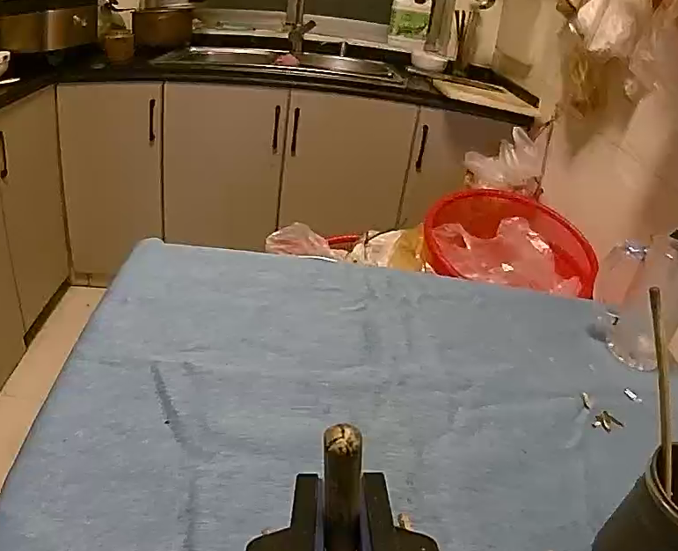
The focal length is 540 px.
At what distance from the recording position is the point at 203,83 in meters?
1.453

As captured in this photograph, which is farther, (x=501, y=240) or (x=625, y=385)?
(x=501, y=240)

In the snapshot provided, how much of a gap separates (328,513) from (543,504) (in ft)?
1.184

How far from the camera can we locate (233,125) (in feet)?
4.980

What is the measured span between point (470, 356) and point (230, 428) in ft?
0.869

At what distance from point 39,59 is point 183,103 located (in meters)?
0.497

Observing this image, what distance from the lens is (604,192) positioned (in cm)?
106.7

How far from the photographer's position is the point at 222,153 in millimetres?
1565

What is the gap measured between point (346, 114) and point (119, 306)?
1.118 meters

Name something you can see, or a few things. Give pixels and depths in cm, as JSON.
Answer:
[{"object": "blue cloth", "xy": [244, 380], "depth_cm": 46.6}, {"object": "chopstick", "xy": [343, 451], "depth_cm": 10.0}, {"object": "dark round holder", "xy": [667, 539], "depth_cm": 28.2}]

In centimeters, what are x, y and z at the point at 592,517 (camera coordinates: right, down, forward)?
(21.4, 19.5, 38.2)

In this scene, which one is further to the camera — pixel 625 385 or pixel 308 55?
pixel 308 55

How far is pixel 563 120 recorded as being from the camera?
129.3 centimetres

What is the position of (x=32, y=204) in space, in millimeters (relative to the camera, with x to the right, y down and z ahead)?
(-902, -236, 1410)

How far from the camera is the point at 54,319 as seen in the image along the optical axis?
1.614 m

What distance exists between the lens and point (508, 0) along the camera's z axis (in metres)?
1.661

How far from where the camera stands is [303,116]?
4.948 ft

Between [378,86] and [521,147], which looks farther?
[378,86]
